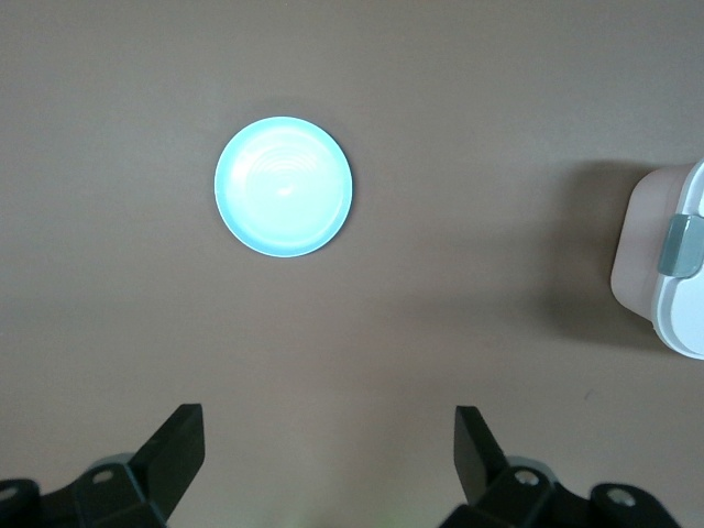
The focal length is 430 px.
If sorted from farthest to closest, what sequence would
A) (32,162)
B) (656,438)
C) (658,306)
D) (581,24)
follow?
(656,438), (32,162), (581,24), (658,306)

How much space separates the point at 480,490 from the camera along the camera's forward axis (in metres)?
0.118

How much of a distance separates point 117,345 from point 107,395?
83 millimetres

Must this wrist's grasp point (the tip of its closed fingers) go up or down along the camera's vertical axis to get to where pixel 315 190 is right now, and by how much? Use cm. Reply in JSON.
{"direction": "up", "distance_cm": 16.8}

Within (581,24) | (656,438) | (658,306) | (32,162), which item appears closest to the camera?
(658,306)

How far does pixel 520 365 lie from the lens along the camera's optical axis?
0.623m

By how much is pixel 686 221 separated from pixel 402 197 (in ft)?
1.043

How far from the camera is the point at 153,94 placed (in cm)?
56.6

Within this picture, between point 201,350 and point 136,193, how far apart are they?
0.242 metres

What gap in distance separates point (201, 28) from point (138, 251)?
314mm

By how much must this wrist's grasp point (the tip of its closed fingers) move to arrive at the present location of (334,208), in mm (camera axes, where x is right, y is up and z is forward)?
(-17, 144, 413)

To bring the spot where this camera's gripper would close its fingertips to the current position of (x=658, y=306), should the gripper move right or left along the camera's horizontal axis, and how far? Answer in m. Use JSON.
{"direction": "right", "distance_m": 0.336}

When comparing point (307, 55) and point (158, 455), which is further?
point (307, 55)

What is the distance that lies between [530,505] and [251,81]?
22.90 inches

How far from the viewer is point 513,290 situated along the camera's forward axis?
603mm

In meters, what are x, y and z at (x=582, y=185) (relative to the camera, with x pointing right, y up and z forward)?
(0.308, 0.113, 0.575)

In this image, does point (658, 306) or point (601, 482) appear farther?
point (601, 482)

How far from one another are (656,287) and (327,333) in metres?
0.409

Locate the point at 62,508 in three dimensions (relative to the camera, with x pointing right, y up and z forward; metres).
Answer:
(-0.070, -0.057, 0.100)

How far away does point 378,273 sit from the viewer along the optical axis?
0.603m

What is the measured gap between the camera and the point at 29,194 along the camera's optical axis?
0.593 metres

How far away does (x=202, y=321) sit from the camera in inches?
24.47

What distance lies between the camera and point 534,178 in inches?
22.64

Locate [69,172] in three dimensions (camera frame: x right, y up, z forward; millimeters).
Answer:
(-396, 134, 587)

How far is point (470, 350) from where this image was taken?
62.0 cm

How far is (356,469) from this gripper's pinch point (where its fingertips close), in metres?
0.554

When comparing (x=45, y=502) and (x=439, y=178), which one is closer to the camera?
(x=45, y=502)
